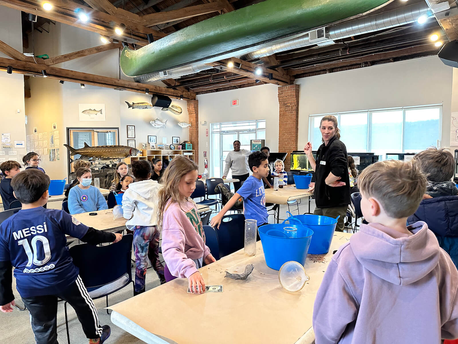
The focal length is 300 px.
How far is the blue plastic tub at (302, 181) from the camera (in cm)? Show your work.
Opposite edges: (293, 176), (312, 176)
True size ≈ 31.3 cm
Size in pixels = 312 - 293 = 19 px
Distance = focal length · true size / size in pixels = 300 · 31.3 / 19 = 494.2 cm
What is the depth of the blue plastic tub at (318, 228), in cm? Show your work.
Opposite edges: (282, 222), (337, 222)
True size ≈ 34.0 cm
Size in pixels = 337 - 282 = 55 px
Distance = focal length · true size / size in pixels = 300 · 34.0 / 55 = 185.5 cm
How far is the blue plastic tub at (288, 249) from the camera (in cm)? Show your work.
Opposite edges: (258, 233), (313, 233)
True size ≈ 28.6 cm
Size in pixels = 313 - 258 = 55 px
Distance = focal length · true size / size in pixels = 300 · 28.6 / 55 = 156.0 cm
